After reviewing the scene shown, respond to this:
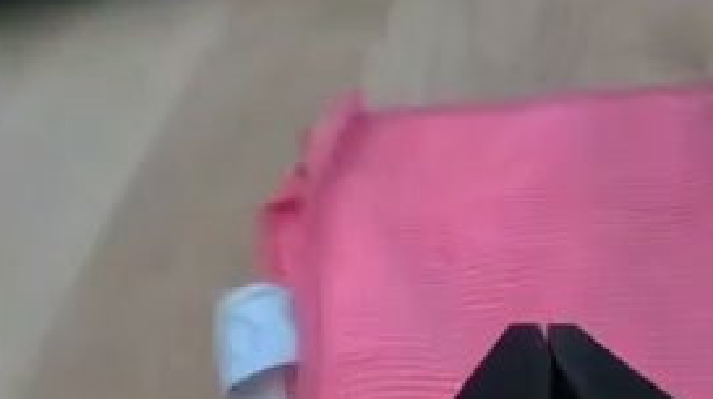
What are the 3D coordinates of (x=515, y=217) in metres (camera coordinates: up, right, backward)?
(-0.004, 0.036, -0.190)

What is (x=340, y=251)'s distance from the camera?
0.635 ft

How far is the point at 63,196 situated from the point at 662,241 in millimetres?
145

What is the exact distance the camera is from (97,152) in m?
0.228

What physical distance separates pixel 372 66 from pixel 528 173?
0.062 metres

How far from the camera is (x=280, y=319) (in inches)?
7.04

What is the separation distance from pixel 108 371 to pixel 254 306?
0.034 m

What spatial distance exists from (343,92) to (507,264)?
0.255ft

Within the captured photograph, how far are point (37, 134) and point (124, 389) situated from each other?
0.085 m

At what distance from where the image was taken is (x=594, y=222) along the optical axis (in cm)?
18.4

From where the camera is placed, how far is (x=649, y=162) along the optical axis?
0.659 feet

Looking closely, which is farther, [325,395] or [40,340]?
[40,340]

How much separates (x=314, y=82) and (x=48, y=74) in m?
0.076

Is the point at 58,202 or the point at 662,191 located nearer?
the point at 662,191

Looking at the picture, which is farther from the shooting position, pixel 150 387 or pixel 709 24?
pixel 709 24

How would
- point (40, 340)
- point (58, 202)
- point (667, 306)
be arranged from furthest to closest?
point (58, 202) → point (40, 340) → point (667, 306)

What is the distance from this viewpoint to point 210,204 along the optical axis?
213mm

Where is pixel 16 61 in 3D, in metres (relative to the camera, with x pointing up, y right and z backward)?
(0.039, -0.096, -0.257)

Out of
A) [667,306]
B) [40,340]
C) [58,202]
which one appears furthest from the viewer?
[58,202]

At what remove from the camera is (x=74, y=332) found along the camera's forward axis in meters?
0.193

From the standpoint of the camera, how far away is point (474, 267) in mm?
182

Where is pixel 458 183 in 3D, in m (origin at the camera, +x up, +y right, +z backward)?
(0.004, 0.025, -0.202)

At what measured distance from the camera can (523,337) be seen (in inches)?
3.92
